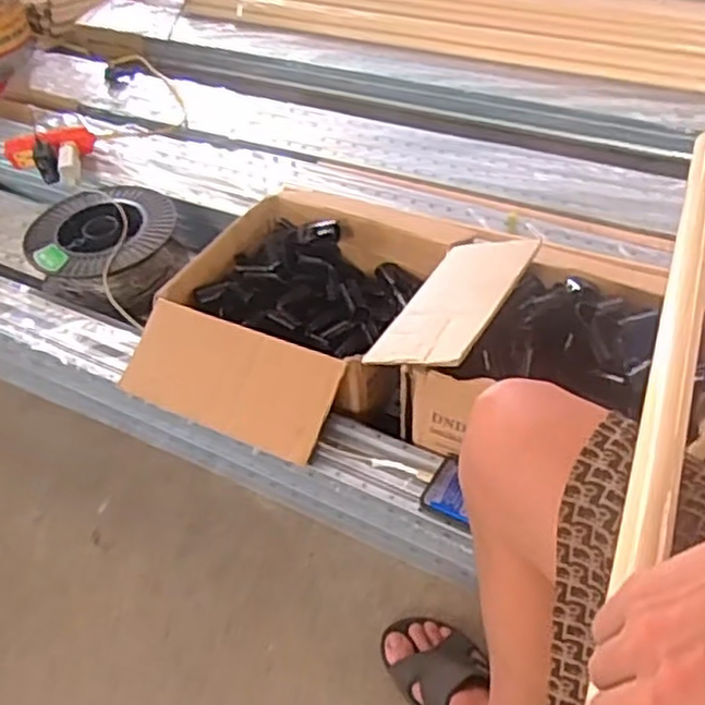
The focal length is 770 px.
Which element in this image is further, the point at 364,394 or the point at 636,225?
the point at 636,225

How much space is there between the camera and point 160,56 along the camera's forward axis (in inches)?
77.83

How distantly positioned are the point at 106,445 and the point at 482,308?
0.603 metres

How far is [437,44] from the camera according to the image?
5.754ft

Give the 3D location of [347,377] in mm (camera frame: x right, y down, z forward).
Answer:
(-7, 30, 946)

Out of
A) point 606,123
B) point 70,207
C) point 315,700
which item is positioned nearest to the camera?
point 315,700

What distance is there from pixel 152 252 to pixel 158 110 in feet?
1.959

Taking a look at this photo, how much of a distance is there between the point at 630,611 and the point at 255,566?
0.756 metres

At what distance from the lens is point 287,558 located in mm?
1014

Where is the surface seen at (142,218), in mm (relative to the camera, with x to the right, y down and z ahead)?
(-343, -218, 1252)

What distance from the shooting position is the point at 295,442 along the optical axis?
3.063 feet

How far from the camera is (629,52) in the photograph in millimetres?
1621

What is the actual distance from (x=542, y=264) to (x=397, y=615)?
0.497m

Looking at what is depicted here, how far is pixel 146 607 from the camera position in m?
0.992

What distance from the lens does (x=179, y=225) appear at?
1355mm

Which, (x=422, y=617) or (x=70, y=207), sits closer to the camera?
(x=422, y=617)

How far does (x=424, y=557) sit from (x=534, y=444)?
49.4 cm

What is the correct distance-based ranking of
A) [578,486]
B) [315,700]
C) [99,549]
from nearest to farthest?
[578,486]
[315,700]
[99,549]

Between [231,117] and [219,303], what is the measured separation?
0.694 meters

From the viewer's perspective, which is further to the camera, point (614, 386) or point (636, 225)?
point (636, 225)

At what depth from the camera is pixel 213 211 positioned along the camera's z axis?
130.0 cm

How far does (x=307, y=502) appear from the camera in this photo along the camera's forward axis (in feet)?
3.417

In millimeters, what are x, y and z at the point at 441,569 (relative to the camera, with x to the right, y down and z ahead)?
(110, 266, 961)
